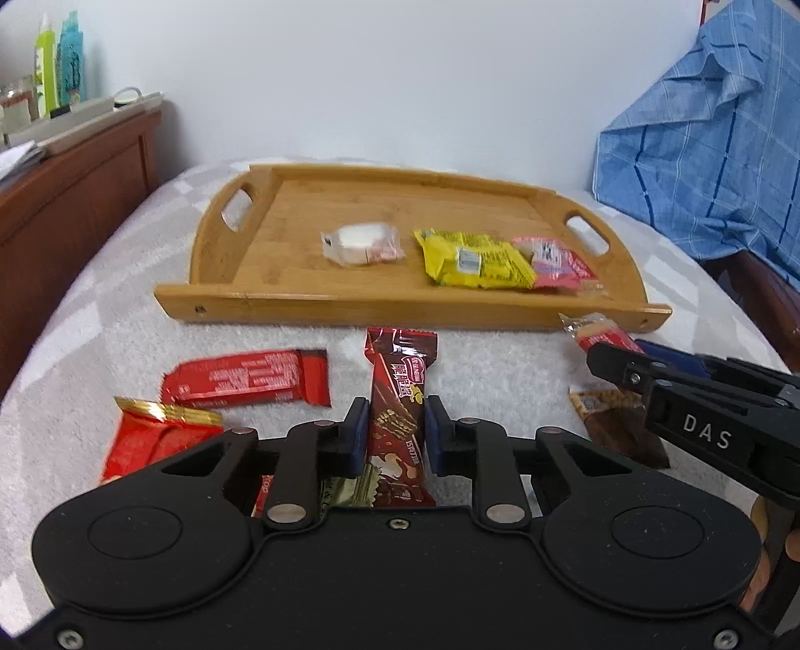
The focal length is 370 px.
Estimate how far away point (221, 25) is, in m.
0.42
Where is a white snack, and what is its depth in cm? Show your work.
Pixel: (363, 243)
Endpoints: (322, 249), (398, 239)
Size in the image = sqrt((398 - 322)^2 + (249 - 239)^2) = 77 px
Physical size: about 5.8 cm
Depth = focal length * physical size / size in the image = 370 * 5.8 / 77 = 27.9 cm
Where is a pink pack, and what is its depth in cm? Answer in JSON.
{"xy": [560, 260], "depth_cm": 27.2}
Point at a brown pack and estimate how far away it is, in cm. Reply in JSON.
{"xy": [620, 425], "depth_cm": 18.6}
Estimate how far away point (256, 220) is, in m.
0.31
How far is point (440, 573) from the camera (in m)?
0.05
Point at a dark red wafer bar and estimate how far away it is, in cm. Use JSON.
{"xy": [398, 400], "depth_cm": 15.4}
